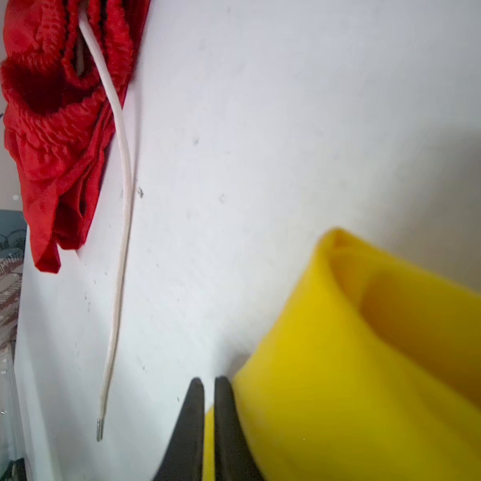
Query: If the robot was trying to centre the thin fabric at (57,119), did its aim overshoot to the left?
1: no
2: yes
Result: 1: no
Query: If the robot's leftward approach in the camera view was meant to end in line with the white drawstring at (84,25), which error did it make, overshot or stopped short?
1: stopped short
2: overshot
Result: 1: stopped short
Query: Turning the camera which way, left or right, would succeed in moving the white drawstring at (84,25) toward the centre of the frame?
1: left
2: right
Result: 1: left
